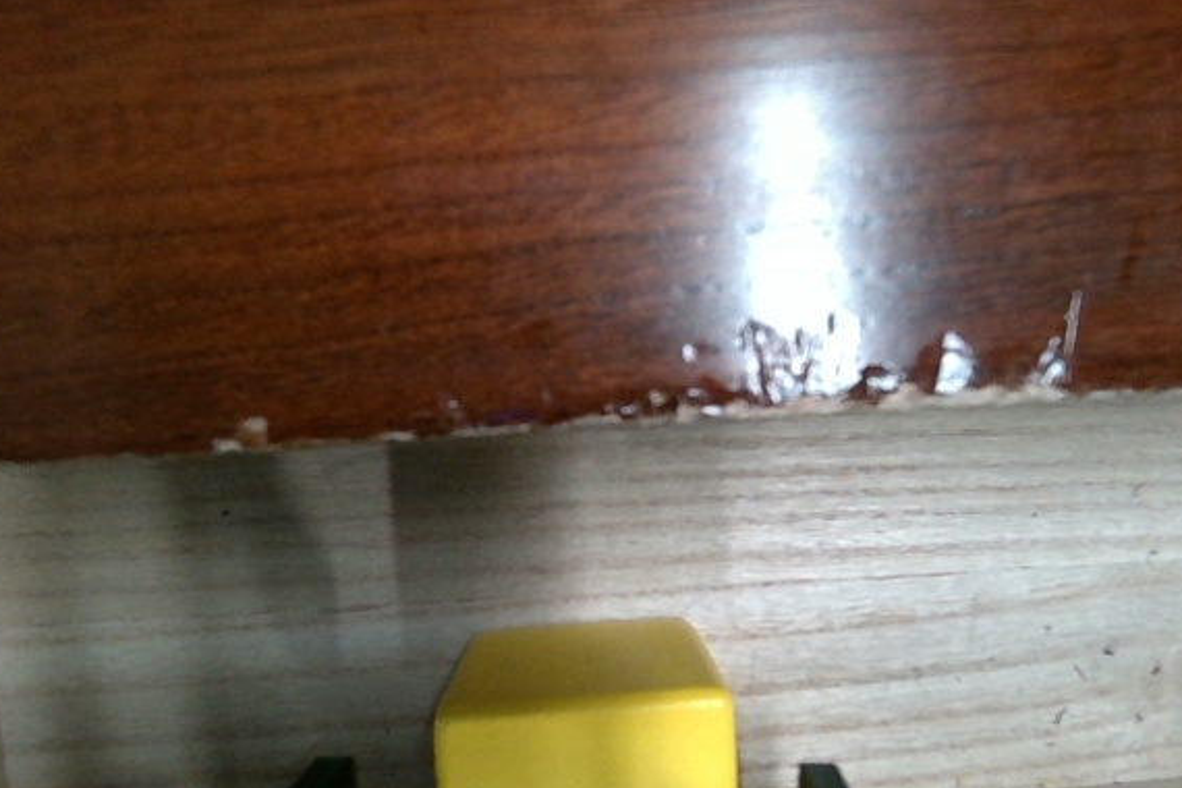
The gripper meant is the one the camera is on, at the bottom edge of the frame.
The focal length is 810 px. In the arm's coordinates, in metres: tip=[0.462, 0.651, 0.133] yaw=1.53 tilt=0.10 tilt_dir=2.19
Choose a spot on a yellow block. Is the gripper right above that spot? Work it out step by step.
Yellow block: pixel (583, 739)
Spot straight below the gripper: (584, 786)
Error right in the image ≈ 0.000 m
Error up in the image ≈ 0.022 m
Image right, in the arm's axes = (cos(yaw), sin(yaw)) = (cos(1.53), sin(1.53)) = (0.041, 0.999)
Image up, in the arm's axes = (-sin(yaw), cos(yaw)) = (-0.999, 0.041)
Move = error right · image right + error up · image up = 0.000 · (0.041, 0.999) + 0.022 · (-0.999, 0.041) = (-0.022, 0.001) m
Target = tip + move = (0.462, 0.651) + (-0.022, 0.001) = (0.440, 0.652) m
Length of the move = √((-0.022)² + 0.001²) = 0.022 m
Lined up (within 0.02 m)? 0.022 ≥ 0.02, so no
